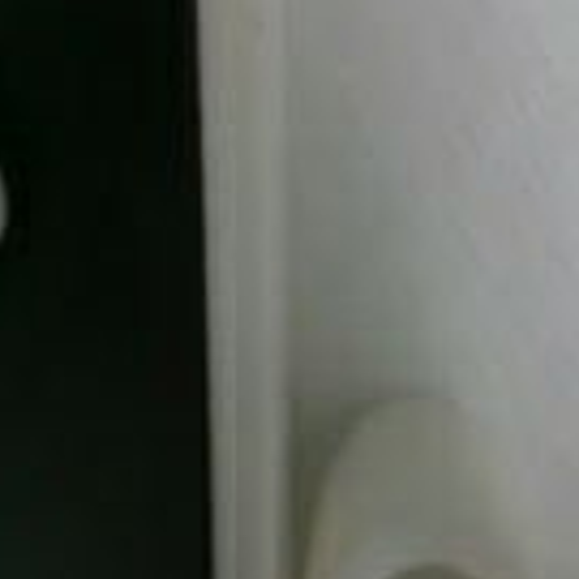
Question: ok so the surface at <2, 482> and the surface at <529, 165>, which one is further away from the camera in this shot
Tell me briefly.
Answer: Probably the surface at <2, 482>.

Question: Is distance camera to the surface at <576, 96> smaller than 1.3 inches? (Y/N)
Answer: N

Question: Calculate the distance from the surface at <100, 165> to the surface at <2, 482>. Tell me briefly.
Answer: Roughly 1.5 inches in a straight line.

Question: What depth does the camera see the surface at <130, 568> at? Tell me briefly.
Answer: Looks like 5.1 inches.

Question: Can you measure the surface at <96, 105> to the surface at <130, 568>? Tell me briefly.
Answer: It comes to 1.9 inches.

